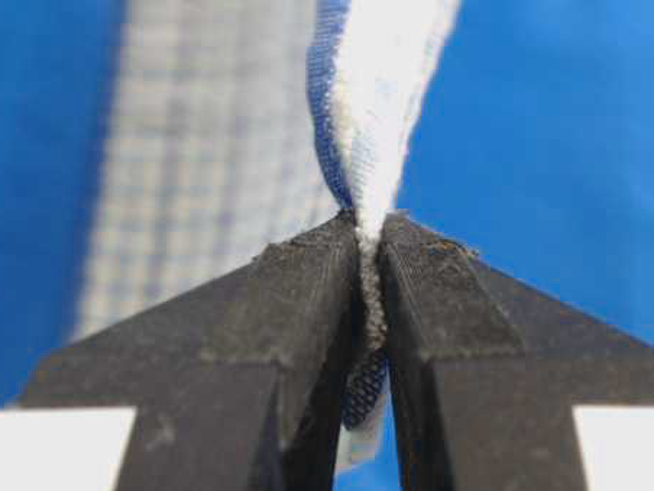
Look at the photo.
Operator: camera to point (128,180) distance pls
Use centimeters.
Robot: Approximately 38.0 cm
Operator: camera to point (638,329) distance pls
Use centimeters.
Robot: Approximately 32.3 cm
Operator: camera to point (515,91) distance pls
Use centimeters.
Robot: Approximately 36.9 cm
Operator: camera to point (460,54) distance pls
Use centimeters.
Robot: Approximately 38.1 cm
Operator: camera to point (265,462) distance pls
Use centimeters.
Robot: Approximately 8.2 cm
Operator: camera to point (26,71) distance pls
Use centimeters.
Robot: Approximately 40.9 cm
